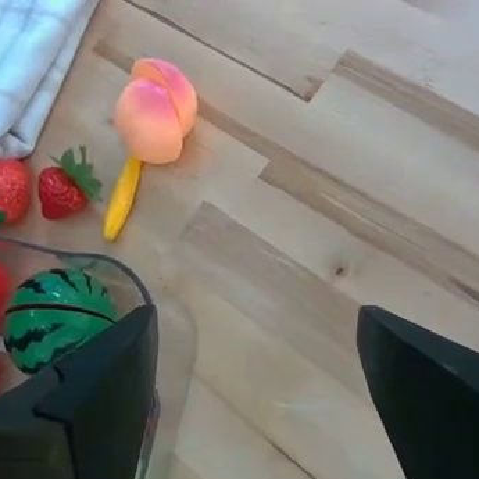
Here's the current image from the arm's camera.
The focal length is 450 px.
| estimated depth of the small watermelon | 22.9 centimeters |
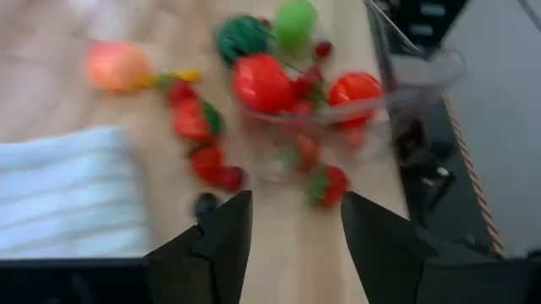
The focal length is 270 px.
| estimated depth of the green fruit @ x=293, y=25 | 32.8 centimeters |
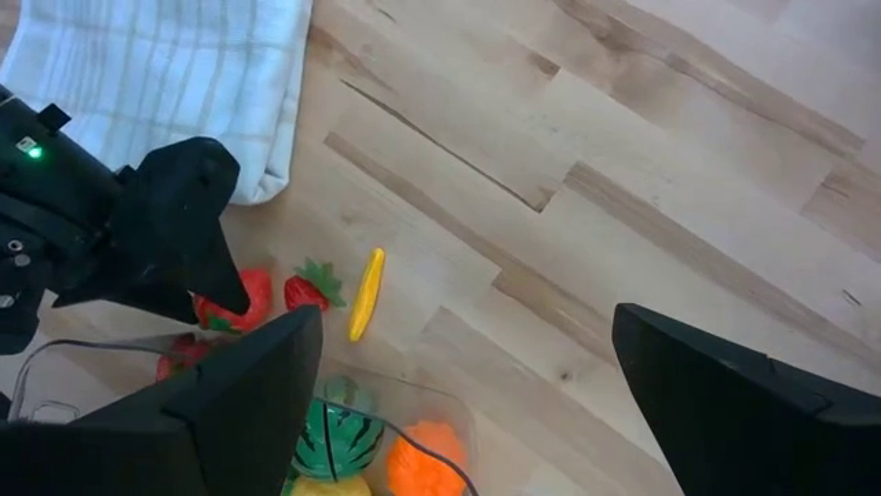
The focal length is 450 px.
| estimated depth of the small watermelon @ x=340, y=438 | 25.6 centimeters |
